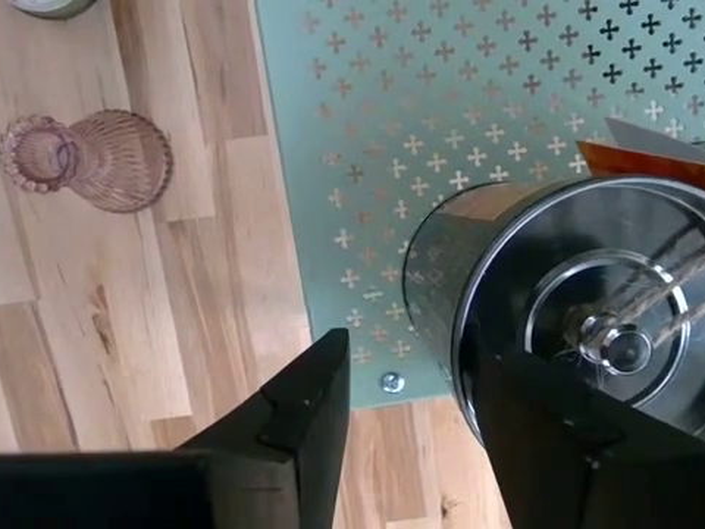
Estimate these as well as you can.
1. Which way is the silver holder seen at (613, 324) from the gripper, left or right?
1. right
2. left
1. right
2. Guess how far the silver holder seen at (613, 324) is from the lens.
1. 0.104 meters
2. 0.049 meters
1. 0.104 meters
